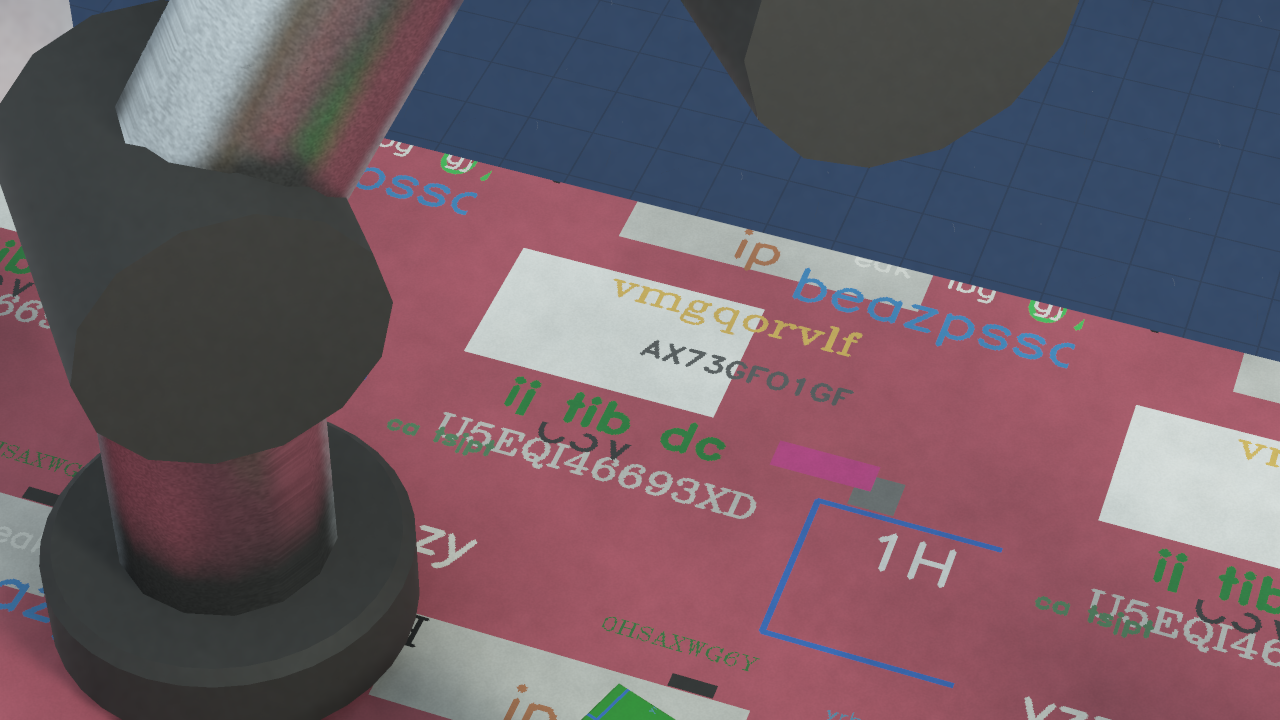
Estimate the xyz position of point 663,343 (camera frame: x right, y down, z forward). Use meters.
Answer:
(0.008, -0.006, 1.012)

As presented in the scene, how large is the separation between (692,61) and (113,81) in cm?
134.6

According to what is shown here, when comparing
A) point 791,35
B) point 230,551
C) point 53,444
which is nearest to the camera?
point 791,35

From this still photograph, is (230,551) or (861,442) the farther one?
(861,442)

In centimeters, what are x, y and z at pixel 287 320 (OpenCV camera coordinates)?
(-9.7, -1.1, 77.6)

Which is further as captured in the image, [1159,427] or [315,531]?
[1159,427]

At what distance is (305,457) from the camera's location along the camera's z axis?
0.85 m

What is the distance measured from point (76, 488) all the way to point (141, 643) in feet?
0.23

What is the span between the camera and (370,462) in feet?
3.02

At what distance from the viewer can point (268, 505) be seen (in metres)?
0.84

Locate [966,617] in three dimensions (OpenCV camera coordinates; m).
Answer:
(0.107, 0.084, 0.923)

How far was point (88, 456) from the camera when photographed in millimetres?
968

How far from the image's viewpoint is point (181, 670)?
858mm

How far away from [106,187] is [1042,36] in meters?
0.25

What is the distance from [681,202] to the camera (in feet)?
6.55

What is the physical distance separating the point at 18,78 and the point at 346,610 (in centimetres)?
19.3

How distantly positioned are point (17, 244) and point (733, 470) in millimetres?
285

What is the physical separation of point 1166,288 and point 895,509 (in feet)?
3.37

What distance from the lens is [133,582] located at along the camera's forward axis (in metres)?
0.88

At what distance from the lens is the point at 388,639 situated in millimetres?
890

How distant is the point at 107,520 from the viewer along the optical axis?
900mm

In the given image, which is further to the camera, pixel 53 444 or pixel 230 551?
pixel 53 444

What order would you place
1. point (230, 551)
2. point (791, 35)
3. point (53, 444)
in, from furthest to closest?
point (53, 444) → point (230, 551) → point (791, 35)
